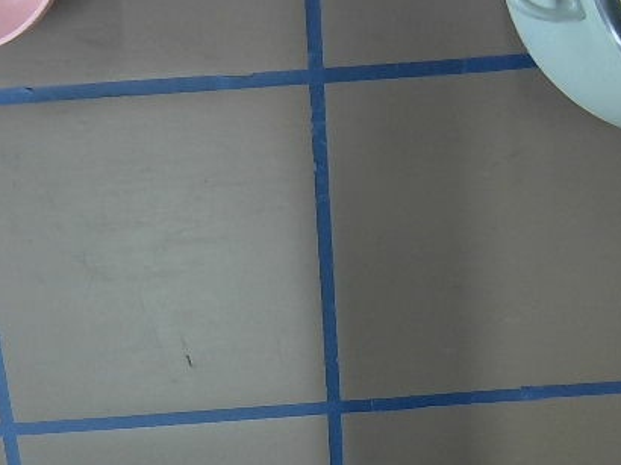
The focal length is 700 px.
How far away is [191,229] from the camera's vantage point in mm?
480

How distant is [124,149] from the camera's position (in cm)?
46.7

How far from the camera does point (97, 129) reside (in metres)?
0.464

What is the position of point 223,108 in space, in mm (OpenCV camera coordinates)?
(-58, -82, 464)

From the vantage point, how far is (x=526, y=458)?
52.5cm

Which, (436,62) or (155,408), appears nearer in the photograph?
(436,62)

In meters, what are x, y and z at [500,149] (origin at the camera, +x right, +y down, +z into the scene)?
(0.128, -0.056, 0.476)

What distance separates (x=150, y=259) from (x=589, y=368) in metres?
0.325

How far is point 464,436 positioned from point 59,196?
0.337m

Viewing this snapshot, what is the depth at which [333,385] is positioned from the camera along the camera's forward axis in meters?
0.508

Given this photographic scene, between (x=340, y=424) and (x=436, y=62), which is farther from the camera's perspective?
(x=340, y=424)

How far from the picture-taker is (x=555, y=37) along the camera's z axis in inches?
14.96

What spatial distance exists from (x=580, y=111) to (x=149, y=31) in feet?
0.950

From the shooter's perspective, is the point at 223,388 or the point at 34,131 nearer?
the point at 34,131

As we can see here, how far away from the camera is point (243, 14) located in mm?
452

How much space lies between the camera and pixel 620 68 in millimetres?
345

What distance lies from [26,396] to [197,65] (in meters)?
0.266

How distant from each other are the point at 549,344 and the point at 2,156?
1.319 feet

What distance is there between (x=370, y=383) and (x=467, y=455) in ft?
0.306

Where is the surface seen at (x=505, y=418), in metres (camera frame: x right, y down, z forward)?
(0.143, 0.137, 0.517)

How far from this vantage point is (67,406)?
50.4 centimetres
